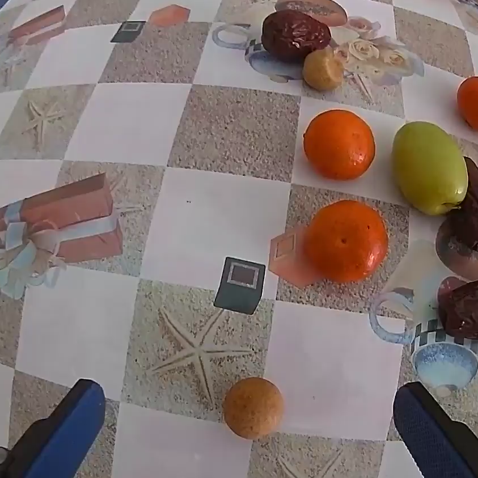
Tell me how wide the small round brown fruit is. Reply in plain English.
roughly 2.6cm
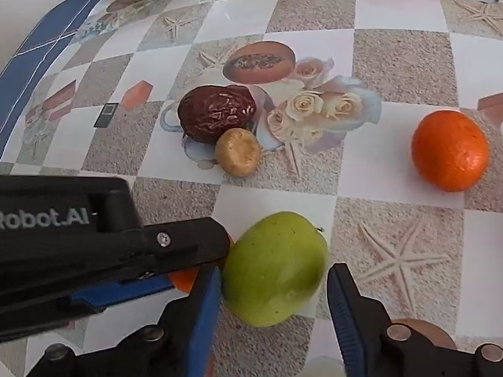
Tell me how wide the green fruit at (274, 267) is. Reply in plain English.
roughly 4.6cm
